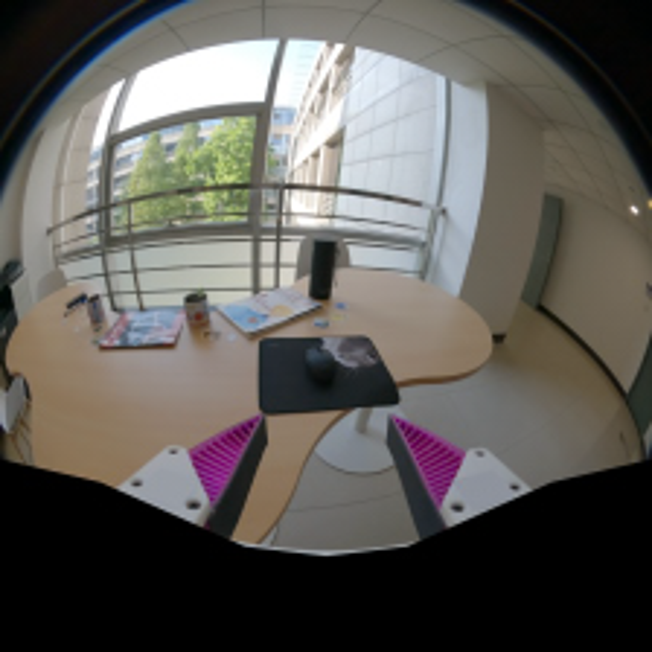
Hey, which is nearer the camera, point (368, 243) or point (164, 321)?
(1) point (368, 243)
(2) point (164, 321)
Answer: (2) point (164, 321)
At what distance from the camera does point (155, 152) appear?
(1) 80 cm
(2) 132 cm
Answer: (2) 132 cm
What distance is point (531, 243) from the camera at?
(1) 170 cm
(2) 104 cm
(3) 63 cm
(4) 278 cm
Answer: (1) 170 cm
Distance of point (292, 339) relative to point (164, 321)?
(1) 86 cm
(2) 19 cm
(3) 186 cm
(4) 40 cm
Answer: (4) 40 cm
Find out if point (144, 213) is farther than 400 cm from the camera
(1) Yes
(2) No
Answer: (2) No
